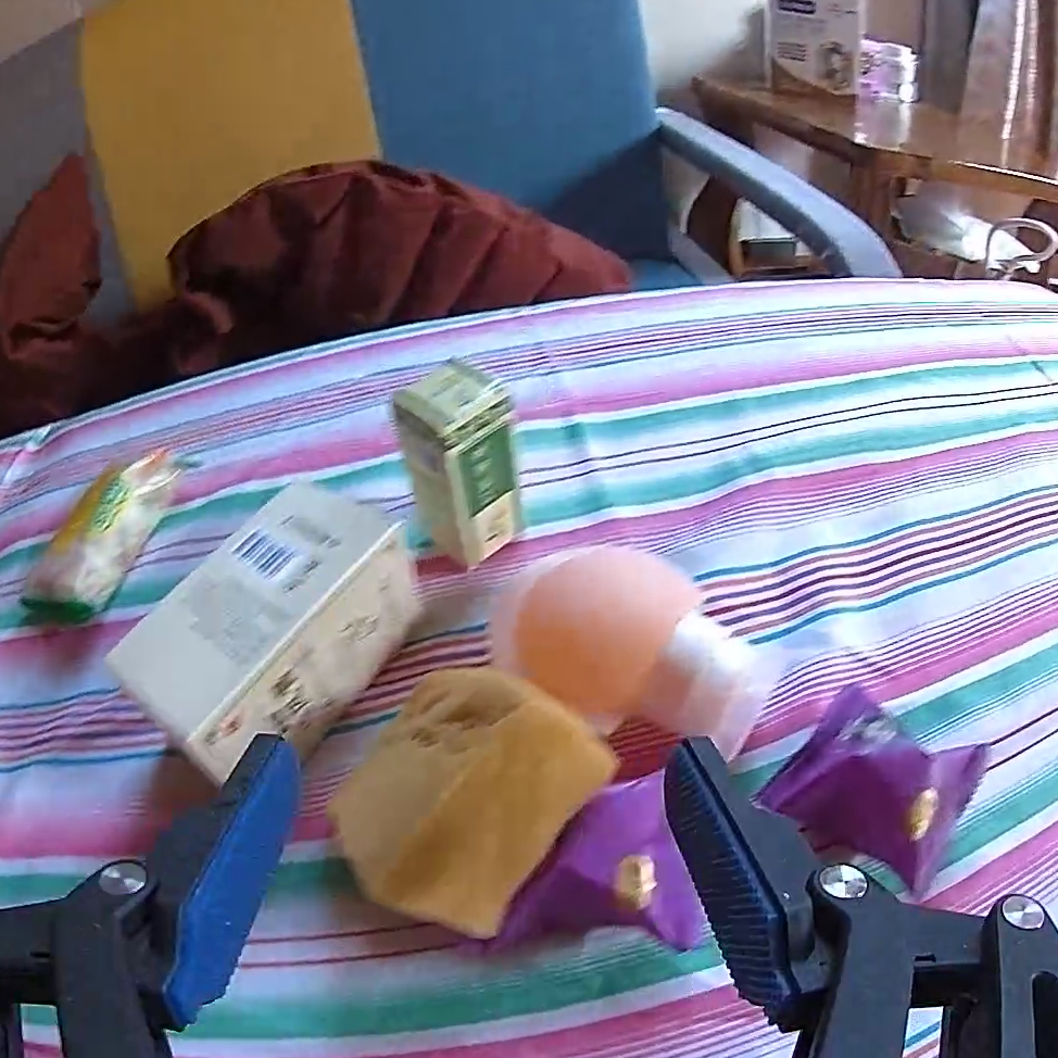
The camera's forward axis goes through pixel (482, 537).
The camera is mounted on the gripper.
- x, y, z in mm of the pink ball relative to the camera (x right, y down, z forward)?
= (36, 19, 197)
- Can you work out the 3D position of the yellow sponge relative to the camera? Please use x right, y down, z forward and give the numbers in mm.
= (-2, 55, 142)
